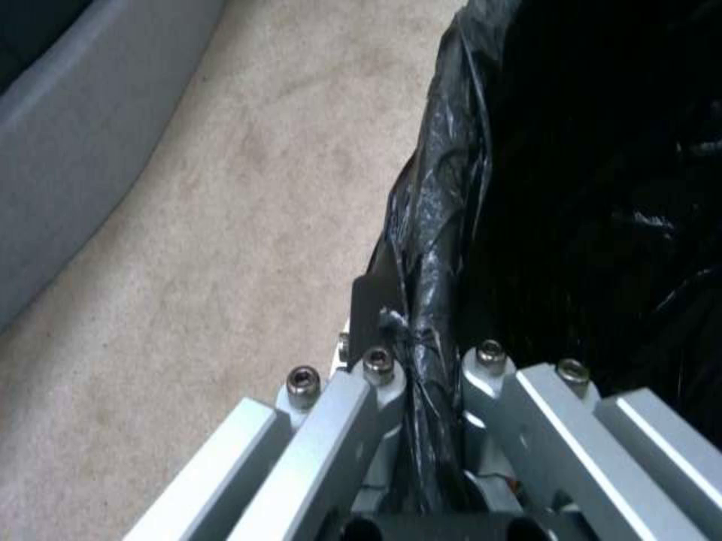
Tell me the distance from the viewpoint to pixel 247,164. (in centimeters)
It's 64.5 centimeters away.
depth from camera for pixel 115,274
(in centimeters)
Maybe 56.9 centimeters.
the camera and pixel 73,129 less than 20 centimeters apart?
nope
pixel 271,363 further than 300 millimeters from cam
yep
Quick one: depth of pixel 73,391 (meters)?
The camera is 0.488 meters from pixel 73,391.
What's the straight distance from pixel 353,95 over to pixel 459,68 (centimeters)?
Close to 58.0 centimeters.
